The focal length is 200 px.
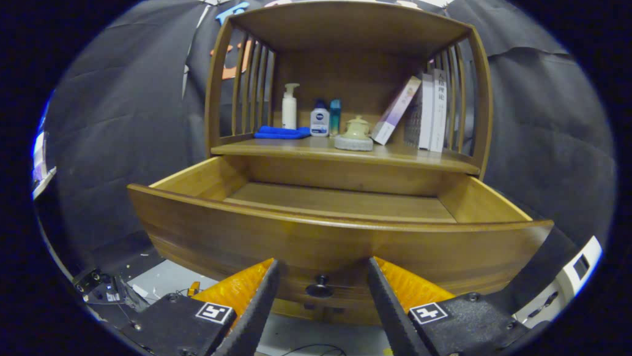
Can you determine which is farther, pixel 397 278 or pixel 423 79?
pixel 423 79

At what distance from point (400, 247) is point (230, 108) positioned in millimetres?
1116

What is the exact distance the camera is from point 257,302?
0.269 feet

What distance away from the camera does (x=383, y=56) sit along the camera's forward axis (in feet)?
1.72

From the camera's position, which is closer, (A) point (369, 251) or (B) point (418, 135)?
(A) point (369, 251)

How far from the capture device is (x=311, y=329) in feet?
1.44

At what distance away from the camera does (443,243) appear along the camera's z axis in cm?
11.9

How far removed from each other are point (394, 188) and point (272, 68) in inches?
23.44

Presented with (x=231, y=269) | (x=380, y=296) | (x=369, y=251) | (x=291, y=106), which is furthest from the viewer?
(x=291, y=106)

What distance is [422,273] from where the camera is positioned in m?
0.13

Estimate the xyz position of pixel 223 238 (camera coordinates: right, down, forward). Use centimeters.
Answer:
(-8.3, 6.0, 15.3)

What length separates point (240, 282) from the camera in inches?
4.00

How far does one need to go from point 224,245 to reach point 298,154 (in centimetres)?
21.6

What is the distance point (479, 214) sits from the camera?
235 mm

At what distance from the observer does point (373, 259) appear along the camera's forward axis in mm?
129

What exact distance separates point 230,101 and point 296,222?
3.548 ft

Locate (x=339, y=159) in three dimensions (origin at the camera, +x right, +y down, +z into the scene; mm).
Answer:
(38, -36, 321)

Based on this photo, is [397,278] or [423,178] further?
[423,178]

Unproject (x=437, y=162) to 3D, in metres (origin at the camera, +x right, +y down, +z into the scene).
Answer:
(0.221, -0.035, 0.311)

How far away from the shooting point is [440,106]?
0.41m

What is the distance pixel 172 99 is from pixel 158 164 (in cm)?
44.3

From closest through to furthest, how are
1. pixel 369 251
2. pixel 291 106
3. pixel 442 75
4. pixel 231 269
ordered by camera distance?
1. pixel 369 251
2. pixel 231 269
3. pixel 442 75
4. pixel 291 106

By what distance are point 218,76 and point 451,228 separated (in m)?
0.47
